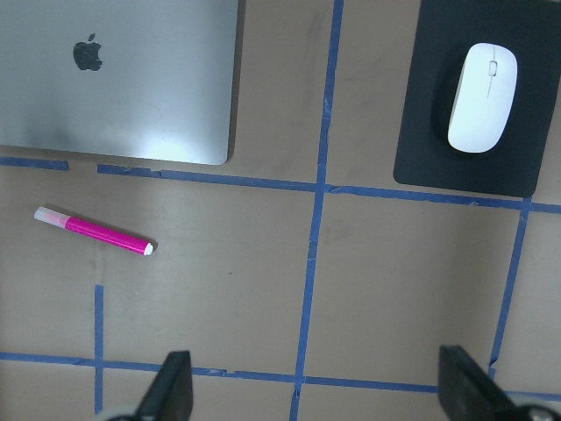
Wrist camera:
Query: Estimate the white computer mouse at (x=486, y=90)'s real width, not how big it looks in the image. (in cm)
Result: 6.1 centimetres.
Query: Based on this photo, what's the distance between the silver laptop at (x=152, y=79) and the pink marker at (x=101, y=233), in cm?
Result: 18.0 centimetres.
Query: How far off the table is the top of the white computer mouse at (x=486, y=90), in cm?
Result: 2.4 centimetres.
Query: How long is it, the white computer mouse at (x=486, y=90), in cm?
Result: 11.2 centimetres.
